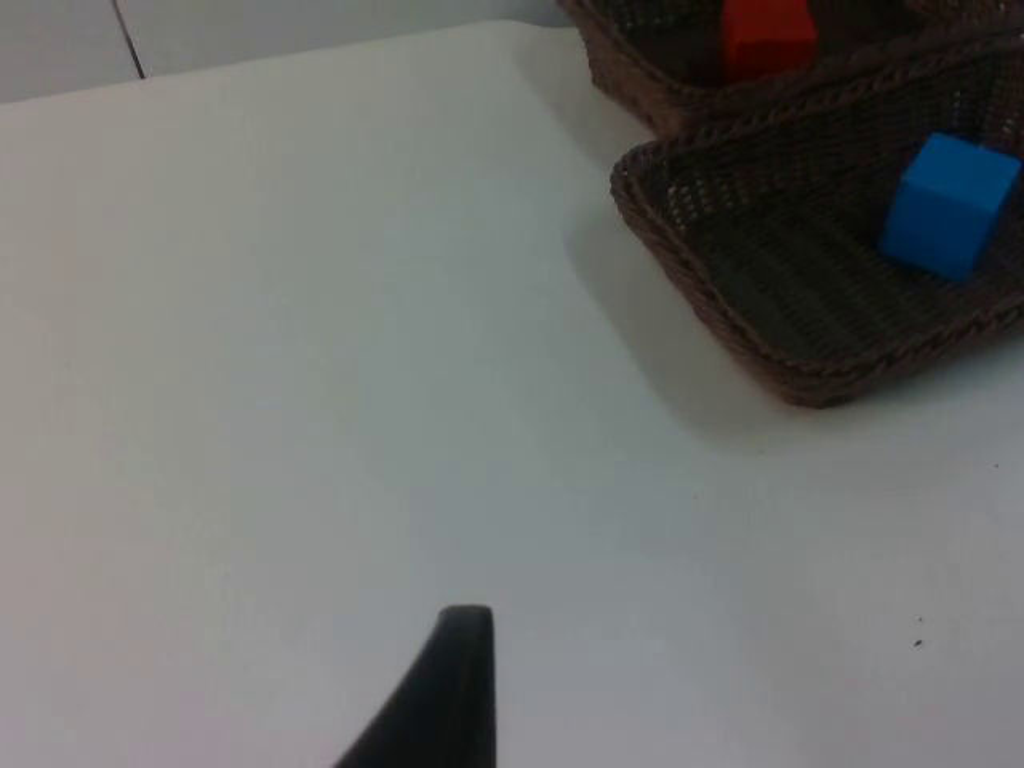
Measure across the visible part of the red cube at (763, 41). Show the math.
True span: about 5.5 cm
Opposite edges: (724, 41), (816, 41)
Apparent span = 816 - 724 = 92 px
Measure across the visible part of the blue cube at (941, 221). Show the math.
True span: about 6.8 cm
Opposite edges: (923, 268), (972, 145)
Apparent span = sqrt((972 - 923)^2 + (268 - 145)^2) = 132 px
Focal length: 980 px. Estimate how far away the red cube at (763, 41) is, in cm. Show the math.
Depth = focal length * true span / apparent span = 980 * 5.5 / 92 = 58.6 cm
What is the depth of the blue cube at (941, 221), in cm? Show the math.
Depth = focal length * true span / apparent span = 980 * 6.8 / 132 = 50.5 cm
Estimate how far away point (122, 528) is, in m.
0.471
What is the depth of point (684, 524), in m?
0.461
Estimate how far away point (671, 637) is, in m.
0.424
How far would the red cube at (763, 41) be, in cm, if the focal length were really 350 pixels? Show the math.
Depth = focal length * true span / apparent span = 350 * 5.5 / 92 = 20.9 cm
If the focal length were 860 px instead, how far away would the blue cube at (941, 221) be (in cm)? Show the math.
Depth = focal length * true span / apparent span = 860 * 6.8 / 132 = 44.3 cm
